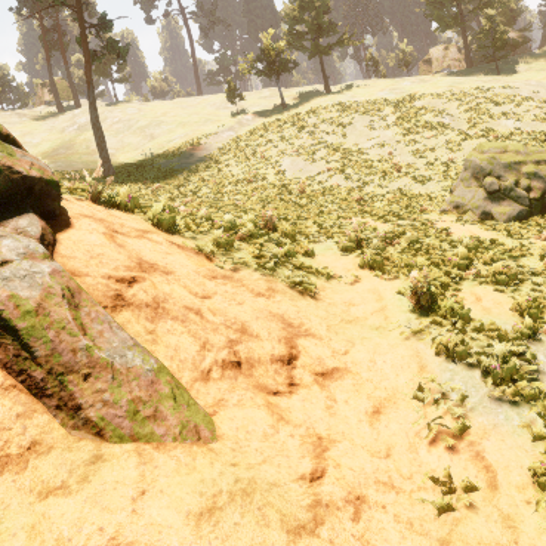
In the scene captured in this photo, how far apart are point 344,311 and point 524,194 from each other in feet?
33.6

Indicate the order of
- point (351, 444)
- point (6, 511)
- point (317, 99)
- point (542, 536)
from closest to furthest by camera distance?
point (6, 511) → point (542, 536) → point (351, 444) → point (317, 99)

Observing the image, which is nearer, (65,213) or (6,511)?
(6,511)

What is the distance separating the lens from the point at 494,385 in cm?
772

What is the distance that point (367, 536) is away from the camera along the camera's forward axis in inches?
226

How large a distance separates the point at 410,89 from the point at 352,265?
30.7 meters

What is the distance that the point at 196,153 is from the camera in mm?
34419

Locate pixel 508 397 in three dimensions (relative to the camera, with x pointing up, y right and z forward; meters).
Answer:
(-1.91, 3.72, 7.54)

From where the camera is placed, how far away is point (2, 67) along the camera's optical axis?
248ft

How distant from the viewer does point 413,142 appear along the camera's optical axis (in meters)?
27.1

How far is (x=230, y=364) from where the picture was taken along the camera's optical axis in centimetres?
760

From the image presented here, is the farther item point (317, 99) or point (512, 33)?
point (512, 33)

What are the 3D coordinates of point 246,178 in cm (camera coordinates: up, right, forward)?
(582, -155, 2829)

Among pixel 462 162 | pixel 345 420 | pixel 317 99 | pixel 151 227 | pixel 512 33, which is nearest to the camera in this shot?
pixel 345 420

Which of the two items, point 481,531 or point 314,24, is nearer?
point 481,531

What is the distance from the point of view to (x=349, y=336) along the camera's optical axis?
925 cm

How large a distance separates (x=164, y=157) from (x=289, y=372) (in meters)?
29.9

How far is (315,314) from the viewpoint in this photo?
9.58m

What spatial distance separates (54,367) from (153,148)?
36125mm

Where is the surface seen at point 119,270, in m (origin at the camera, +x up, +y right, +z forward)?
(0.12, -2.43, 8.01)

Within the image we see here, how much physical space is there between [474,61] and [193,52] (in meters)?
43.1

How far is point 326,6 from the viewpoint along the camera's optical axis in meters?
43.6

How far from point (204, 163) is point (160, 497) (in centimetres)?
2925
